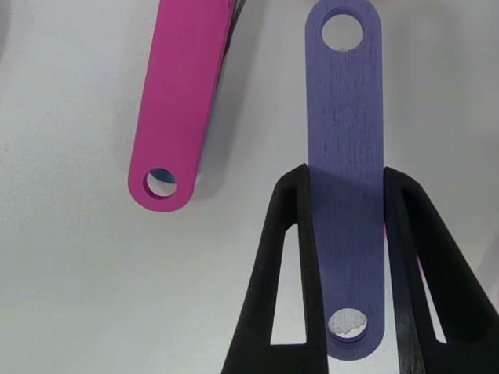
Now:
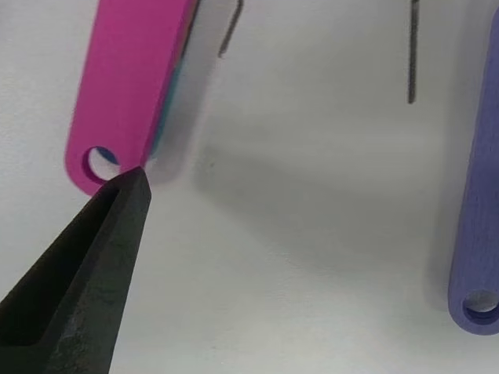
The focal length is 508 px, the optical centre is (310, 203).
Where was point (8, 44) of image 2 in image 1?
[26, 65]
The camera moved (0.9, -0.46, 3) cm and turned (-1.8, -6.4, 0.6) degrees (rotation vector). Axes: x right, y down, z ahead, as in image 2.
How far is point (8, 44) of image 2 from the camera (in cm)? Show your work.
Match in image 1: (26, 65)
Lens distortion: small
Without the rotation = (26, 65) rotated by (1.8, 6.4, -0.6) degrees = (93, 58)
Parallax in x = 93 − 8 = 85 px
Pixels from centre = 93 − 310 = -217 px
Depth = (focal length × move right − pixels from centre × move ahead) ÷ parallax = (508 × 0.9 − (-217) × 3) ÷ 85 = (457.2 − (-651)) ÷ 85 = 1108.2 ÷ 85 = 13.0 cm
